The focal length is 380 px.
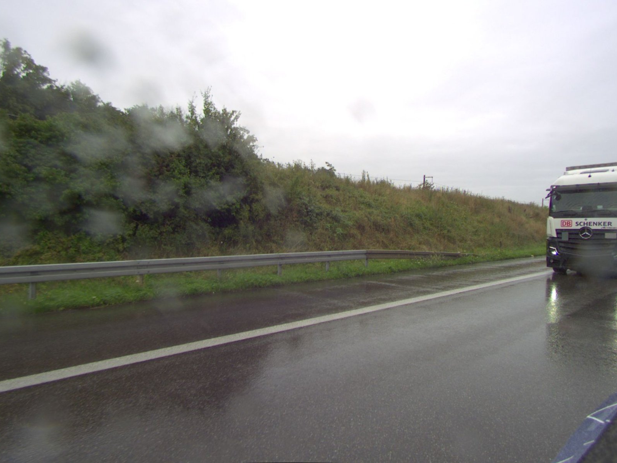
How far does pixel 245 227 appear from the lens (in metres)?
14.4

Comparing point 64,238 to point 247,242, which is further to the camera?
point 247,242

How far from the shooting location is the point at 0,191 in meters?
9.02

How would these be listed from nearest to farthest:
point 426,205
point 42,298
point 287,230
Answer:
1. point 42,298
2. point 287,230
3. point 426,205

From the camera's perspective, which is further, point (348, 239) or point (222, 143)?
point (348, 239)

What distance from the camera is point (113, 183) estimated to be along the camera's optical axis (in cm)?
1069

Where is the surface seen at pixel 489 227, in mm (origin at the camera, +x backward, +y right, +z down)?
(-30991, 14288, -335)

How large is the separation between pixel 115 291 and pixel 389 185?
2362 centimetres

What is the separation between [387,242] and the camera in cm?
2029

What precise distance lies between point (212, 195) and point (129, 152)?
2.94 meters

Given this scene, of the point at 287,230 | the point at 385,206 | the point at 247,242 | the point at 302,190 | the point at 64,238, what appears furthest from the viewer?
the point at 385,206

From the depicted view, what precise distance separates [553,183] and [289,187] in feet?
33.0

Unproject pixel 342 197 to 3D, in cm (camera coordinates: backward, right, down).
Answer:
(-2225, 193, -189)

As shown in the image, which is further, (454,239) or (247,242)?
(454,239)

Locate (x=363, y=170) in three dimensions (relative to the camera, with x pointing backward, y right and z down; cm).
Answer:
(-2759, 391, -419)

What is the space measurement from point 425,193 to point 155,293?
26.5 meters

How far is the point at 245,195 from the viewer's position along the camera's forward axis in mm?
14737

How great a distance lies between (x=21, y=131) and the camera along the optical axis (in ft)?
33.7

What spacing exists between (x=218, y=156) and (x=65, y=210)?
5.43 m

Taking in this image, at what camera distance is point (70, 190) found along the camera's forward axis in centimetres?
966

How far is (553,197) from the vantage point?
14.3 m

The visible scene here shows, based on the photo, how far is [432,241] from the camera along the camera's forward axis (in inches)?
915

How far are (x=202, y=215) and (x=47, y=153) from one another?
4.88 meters
